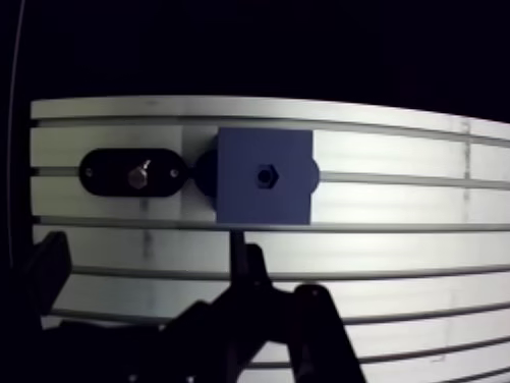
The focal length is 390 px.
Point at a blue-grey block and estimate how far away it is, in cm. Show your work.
Position in the image: (267, 179)
Opposite edges: (267, 128), (267, 223)
Apparent span = 223 - 128 = 95 px
Real span ≈ 7.3 cm
Depth = focal length * real span / apparent span = 390 * 7.3 / 95 = 30.0 cm
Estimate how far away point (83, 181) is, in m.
0.358
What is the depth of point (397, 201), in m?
0.370
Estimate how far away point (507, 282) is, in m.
0.378
